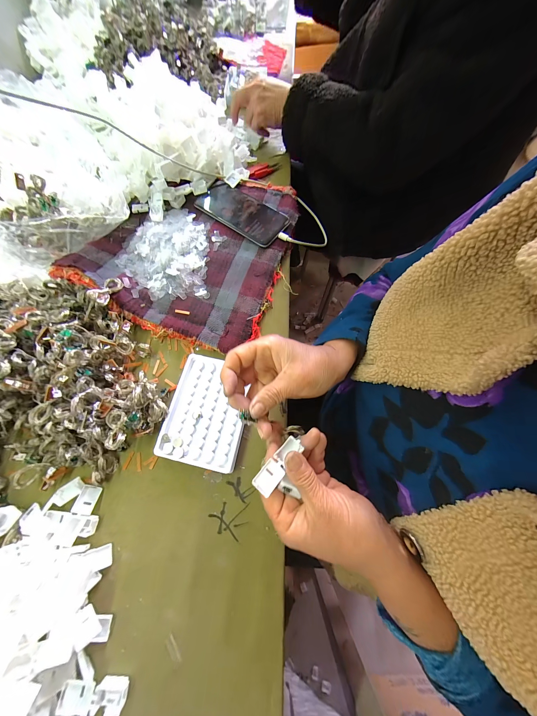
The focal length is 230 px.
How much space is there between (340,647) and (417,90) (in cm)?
98.5

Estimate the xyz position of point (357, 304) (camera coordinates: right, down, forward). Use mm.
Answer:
(123, -75, 326)

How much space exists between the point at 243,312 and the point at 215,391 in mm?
120

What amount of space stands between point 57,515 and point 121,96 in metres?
0.73

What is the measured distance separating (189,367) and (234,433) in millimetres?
108

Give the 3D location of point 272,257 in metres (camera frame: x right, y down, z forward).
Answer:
(0.006, -0.162, 0.378)

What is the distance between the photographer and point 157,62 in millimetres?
468

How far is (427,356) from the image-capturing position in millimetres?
214

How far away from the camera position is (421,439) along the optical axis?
22.4cm

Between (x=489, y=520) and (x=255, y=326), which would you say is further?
(x=255, y=326)

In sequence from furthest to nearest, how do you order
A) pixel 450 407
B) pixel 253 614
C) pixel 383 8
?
pixel 383 8 > pixel 253 614 > pixel 450 407

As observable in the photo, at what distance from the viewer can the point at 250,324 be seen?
0.34 m

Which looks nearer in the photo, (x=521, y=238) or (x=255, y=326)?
(x=521, y=238)

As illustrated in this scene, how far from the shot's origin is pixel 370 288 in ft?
1.10

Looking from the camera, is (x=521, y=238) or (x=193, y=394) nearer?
(x=521, y=238)

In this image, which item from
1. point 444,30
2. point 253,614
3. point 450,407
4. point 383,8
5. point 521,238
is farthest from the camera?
point 383,8

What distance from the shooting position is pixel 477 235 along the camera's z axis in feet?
0.57

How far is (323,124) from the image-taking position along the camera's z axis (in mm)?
419

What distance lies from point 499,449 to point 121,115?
0.77 m

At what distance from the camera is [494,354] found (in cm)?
14.7

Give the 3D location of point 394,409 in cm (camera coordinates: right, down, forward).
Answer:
(13.0, 5.3, 24.3)

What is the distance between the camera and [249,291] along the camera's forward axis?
355 mm

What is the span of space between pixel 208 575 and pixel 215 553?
20mm
